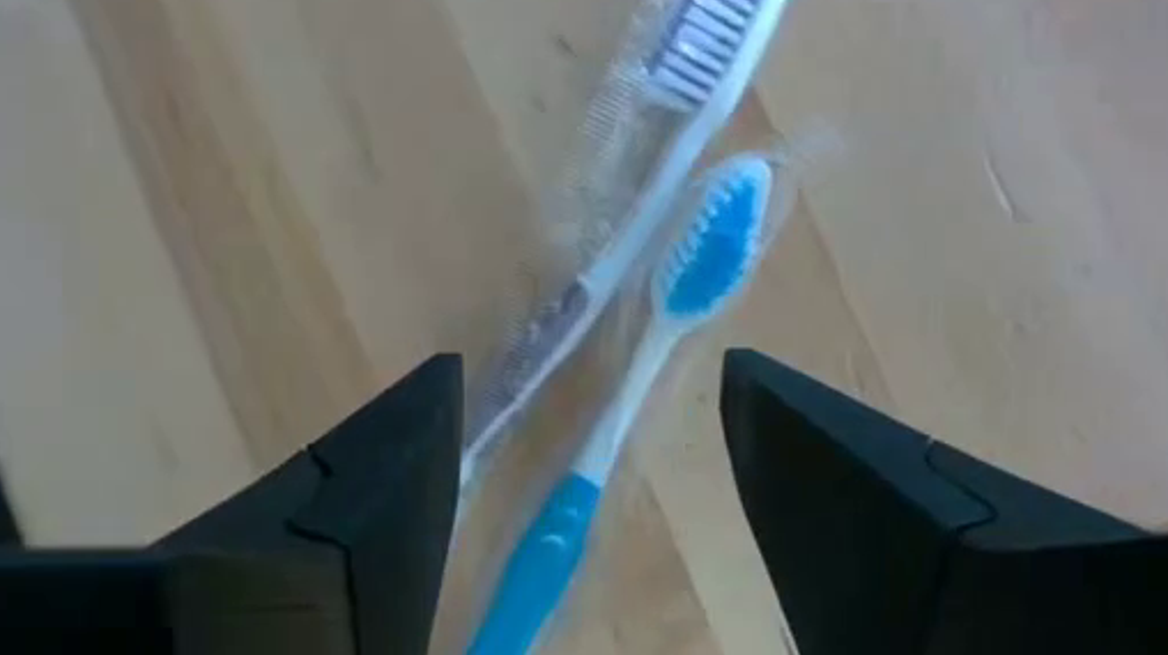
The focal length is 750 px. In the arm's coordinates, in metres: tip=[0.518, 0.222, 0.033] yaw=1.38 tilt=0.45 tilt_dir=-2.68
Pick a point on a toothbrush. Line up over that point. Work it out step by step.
Toothbrush: at (707, 267)
Spot straight below the gripper: (637, 363)
Error right in the image ~ 0.013 m
Error up in the image ~ 0.018 m
Image right, in the arm's axes = (cos(yaw), sin(yaw)) = (cos(1.38), sin(1.38)) = (0.190, 0.982)
Image up, in the arm's axes = (-sin(yaw), cos(yaw)) = (-0.982, 0.190)
Move = error right * image right + error up * image up = 0.013 * (0.190, 0.982) + 0.018 * (-0.982, 0.190) = (-0.015, 0.016) m
Target = tip + move = (0.518, 0.222) + (-0.015, 0.016) = (0.503, 0.238) m
Distance to move = sqrt((-0.015)**2 + 0.016**2) = 0.022 m
Lined up already (within 0.02 m)? 0.022 >= 0.02, so no
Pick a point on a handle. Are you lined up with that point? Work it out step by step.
Handle: at (548, 552)
Spot straight below the gripper: (637, 363)
Error right in the image ~ -0.017 m
Error up in the image ~ -0.036 m
Image right, in the arm's axes = (cos(yaw), sin(yaw)) = (cos(1.38), sin(1.38)) = (0.190, 0.982)
Image up, in the arm's axes = (-sin(yaw), cos(yaw)) = (-0.982, 0.190)
Move = error right * image right + error up * image up = -0.017 * (0.190, 0.982) + (-0.036) * (-0.982, 0.190) = (0.032, -0.024) m
Target = tip + move = (0.518, 0.222) + (0.032, -0.024) = (0.550, 0.198) m
Distance to move = sqrt(0.032**2 + (-0.024)**2) = 0.040 m
Lined up (within 0.02 m)? 0.040 >= 0.02, so no
